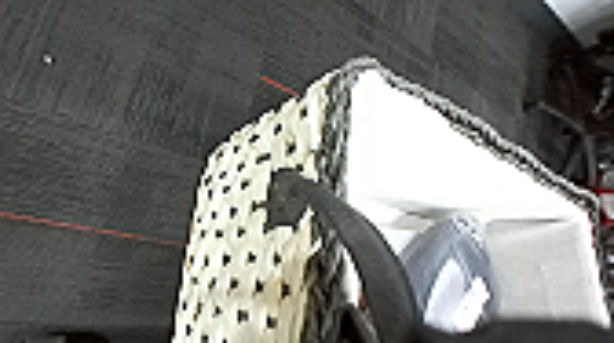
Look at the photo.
real distance the floor located at (111, 118) to the spot at (400, 60) (metres) ... 0.899
camera range to the floor located at (111, 118) (metres) ... 0.641
d(the spot at (188, 125), the spot at (539, 293)) (metres) ... 0.677
lens-to-spot at (297, 74) distance (metres) ... 0.888
the spot at (480, 239) to the spot at (575, 23) dist (metres) ... 1.925
